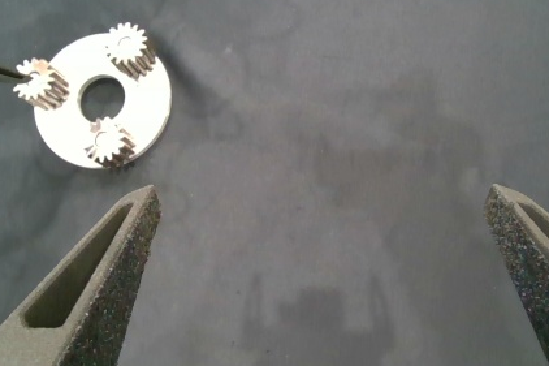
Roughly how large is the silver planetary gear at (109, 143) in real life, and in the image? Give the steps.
Actual size ≈ 4.5 cm
Edge pixels: (91, 132), (130, 157)
Apparent size = √((130 − 91)² + (157 − 132)²) = 46 px
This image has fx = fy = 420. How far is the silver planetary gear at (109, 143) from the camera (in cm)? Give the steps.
Depth = focal length × actual size / apparent size = 420 × 4.5 / 46 = 41.1 cm
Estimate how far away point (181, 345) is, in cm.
38.3
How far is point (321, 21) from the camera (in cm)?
41.2
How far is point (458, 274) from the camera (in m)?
0.373
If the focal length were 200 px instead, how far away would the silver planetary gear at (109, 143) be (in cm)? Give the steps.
Depth = focal length × actual size / apparent size = 200 × 4.5 / 46 = 19.6 cm
